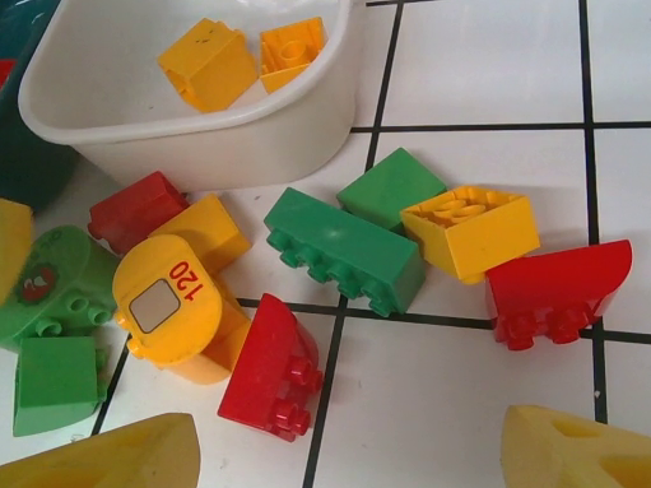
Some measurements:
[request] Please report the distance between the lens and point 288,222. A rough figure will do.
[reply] roughly 21 centimeters
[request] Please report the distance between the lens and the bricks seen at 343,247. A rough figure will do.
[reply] roughly 19 centimeters
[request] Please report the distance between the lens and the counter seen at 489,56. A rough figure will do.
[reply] roughly 26 centimeters
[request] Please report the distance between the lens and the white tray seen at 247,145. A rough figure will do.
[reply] roughly 22 centimeters
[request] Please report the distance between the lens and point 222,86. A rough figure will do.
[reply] roughly 28 centimeters
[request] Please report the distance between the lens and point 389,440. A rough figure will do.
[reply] roughly 18 centimeters
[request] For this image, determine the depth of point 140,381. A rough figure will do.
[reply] roughly 22 centimeters
